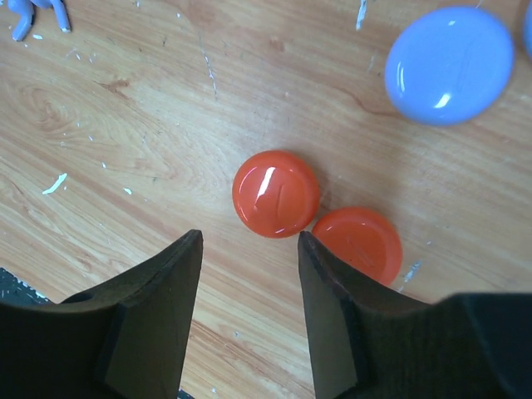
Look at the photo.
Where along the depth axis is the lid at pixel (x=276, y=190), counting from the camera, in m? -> 0.171 m
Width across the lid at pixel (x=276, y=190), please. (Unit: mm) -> 48 mm
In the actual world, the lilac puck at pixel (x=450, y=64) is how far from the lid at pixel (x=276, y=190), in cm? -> 9.6 cm
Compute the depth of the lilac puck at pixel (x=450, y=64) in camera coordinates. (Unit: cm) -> 13.3 cm
